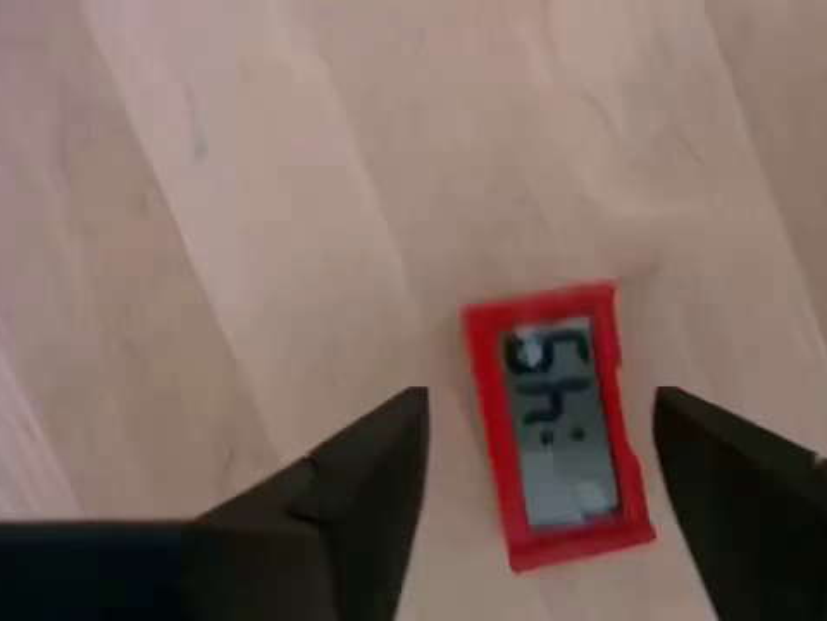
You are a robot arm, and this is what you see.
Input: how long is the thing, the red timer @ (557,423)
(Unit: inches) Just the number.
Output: 2.6
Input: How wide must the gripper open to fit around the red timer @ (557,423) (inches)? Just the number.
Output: 1.3
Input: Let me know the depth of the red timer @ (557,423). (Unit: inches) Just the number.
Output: 5.3
